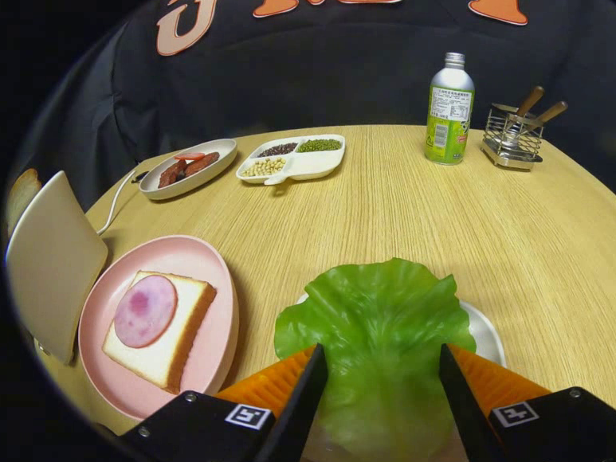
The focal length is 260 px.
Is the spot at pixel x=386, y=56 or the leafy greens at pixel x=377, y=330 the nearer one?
The leafy greens at pixel x=377, y=330.
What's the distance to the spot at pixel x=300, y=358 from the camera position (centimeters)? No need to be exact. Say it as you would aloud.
Thirteen centimetres.
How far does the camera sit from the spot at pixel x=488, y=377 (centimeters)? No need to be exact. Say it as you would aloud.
Eight centimetres.
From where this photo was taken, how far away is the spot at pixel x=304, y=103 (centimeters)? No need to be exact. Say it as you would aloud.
Sixty centimetres.
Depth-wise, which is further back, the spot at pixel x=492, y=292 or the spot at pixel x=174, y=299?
The spot at pixel x=174, y=299.
